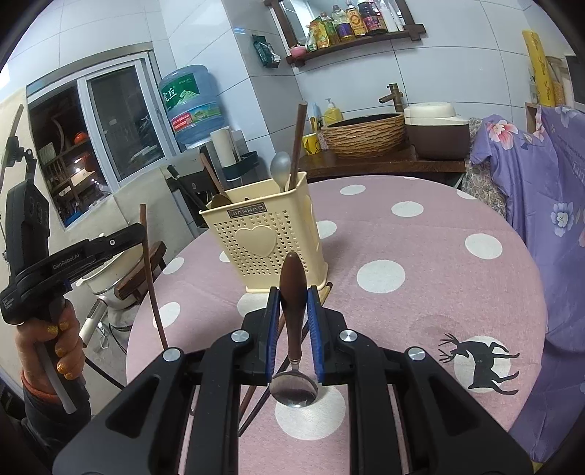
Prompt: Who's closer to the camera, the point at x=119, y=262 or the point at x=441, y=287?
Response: The point at x=441, y=287.

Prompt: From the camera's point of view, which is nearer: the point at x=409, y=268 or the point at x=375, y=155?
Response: The point at x=409, y=268.

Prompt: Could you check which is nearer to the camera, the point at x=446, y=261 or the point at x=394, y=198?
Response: The point at x=446, y=261.

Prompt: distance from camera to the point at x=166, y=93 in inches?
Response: 29.9 inches.

